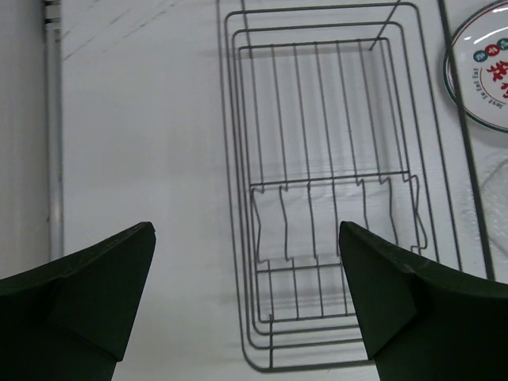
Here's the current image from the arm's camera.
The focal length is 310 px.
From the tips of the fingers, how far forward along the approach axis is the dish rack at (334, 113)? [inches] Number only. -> 10.9
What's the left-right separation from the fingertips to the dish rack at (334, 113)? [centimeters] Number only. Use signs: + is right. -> +11.6
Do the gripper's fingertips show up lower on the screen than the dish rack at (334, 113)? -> yes
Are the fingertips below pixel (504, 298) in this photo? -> no
